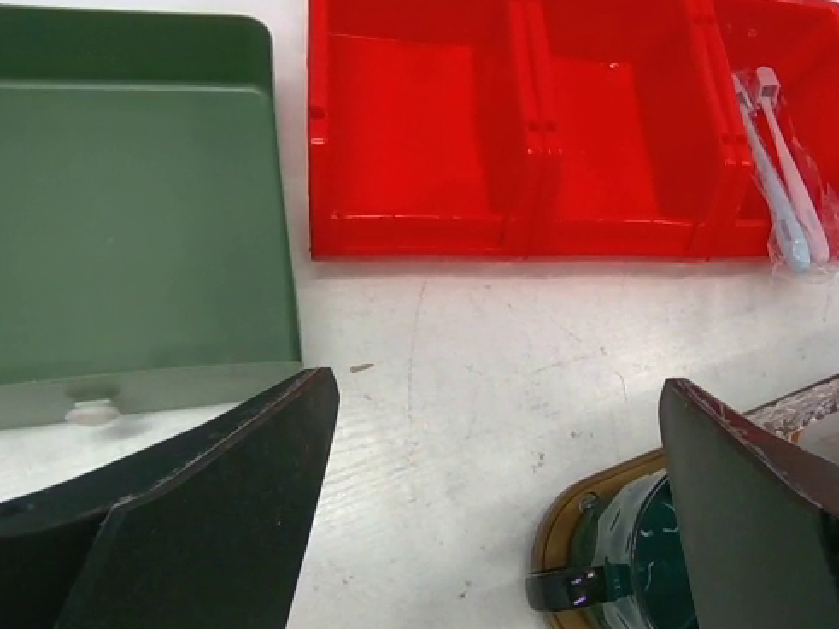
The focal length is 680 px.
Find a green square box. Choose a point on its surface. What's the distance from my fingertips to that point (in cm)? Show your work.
Where the fingertips would meet: pixel (494, 389), depth ≈ 14.9 cm
Green square box: pixel (135, 274), depth ≈ 35.2 cm
Ahead = object depth − fingertip depth = 35.2 − 14.9 = 20.3 cm
Right of the fingertips ≈ -19.7 cm
Down from the fingertips ≈ -3.7 cm
Straight-line distance = √(ahead² + right² + down²) = √(20.3² + (-19.7)² + (-3.7)²) = 28.5 cm
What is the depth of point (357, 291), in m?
0.386
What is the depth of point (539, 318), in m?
0.413
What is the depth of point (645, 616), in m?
0.261
